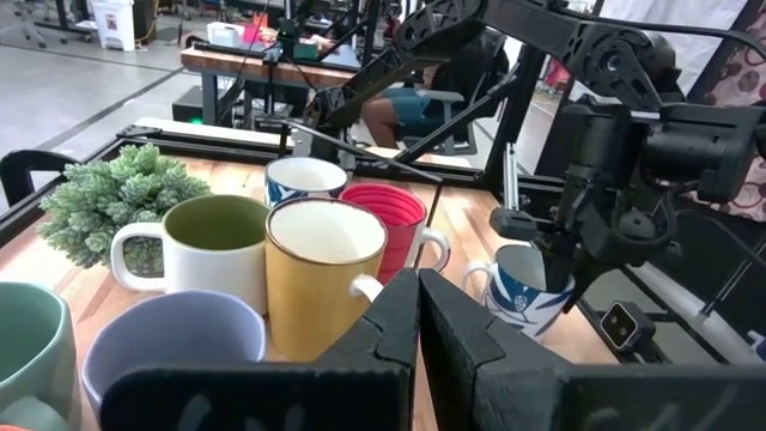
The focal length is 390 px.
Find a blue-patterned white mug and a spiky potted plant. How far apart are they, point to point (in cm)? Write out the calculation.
Blue-patterned white mug: pixel (302, 177), depth ≈ 40.2 cm
Spiky potted plant: pixel (121, 192), depth ≈ 37.3 cm
Offset across the image ≈ 17.1 cm
Depth offset = 40.2 - 37.3 = 2.9 cm
Distance = sqrt(offset across the image^2 + depth offset^2) = sqrt(17.1^2 + 2.9^2) = 17.3 cm
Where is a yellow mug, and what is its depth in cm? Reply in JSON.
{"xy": [326, 235], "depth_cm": 31.8}
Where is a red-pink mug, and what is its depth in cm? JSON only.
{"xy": [389, 202], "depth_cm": 40.2}
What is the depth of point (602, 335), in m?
0.49
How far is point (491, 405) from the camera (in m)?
0.05
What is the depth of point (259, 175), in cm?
72.4
